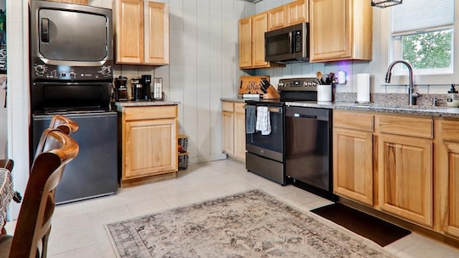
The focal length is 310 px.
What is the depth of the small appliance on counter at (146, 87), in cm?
400.8
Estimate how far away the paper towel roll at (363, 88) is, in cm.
322.3
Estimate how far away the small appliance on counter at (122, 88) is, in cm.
384.2
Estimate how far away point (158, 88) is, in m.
4.102
